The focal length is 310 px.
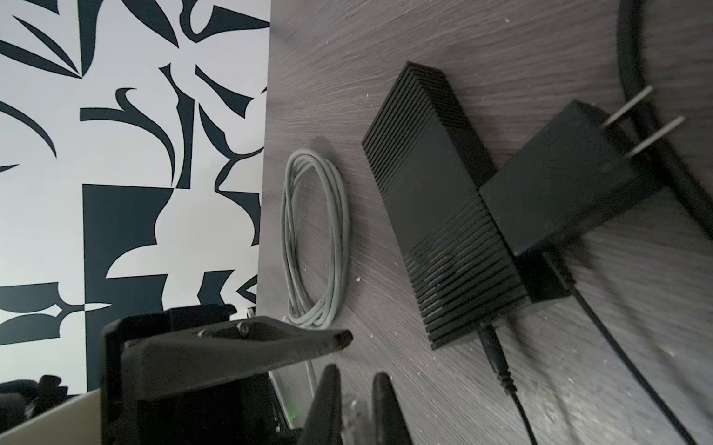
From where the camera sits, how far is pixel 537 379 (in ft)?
0.469

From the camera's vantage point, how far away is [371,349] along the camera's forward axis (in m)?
0.270

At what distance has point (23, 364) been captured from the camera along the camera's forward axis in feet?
1.932

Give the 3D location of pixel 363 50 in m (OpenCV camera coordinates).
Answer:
(0.006, -0.148, 0.281)

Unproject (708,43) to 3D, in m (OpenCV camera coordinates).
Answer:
(0.111, -0.053, 0.092)

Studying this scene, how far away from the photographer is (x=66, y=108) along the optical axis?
0.533 m

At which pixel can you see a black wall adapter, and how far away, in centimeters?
(569, 178), 10.6 centimeters

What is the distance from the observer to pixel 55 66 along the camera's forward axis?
0.515 m

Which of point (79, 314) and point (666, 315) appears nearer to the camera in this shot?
point (666, 315)

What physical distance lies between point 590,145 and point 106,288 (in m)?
0.770

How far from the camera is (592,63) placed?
4.75 inches

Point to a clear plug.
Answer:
(356, 415)

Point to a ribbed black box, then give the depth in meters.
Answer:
(442, 218), 0.159 meters

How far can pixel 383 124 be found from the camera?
0.204 m

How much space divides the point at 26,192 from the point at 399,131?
668 mm

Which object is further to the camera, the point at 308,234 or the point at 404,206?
the point at 308,234

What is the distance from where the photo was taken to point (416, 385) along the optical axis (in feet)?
0.717

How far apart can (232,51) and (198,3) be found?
0.294ft

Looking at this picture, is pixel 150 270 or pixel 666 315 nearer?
pixel 666 315

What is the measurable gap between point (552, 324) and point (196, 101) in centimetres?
67.5
